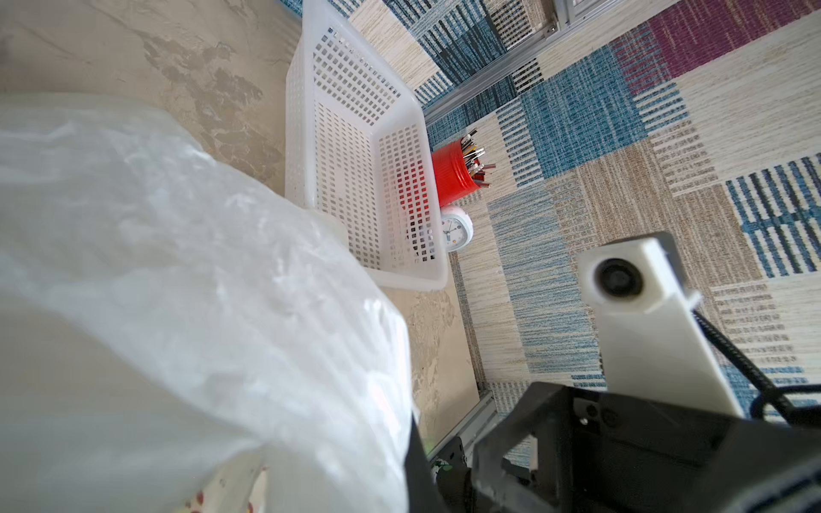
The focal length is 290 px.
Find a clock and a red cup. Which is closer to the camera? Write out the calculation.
Clock: at (457, 225), depth ≈ 62.2 cm
Red cup: at (454, 182), depth ≈ 53.4 cm
Depths: 53.4 < 62.2
Closer to the camera: red cup
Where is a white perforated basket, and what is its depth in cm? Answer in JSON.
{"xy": [357, 155], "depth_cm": 52.3}
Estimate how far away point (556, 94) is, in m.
0.66
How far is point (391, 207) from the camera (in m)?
0.53
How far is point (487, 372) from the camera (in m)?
0.73
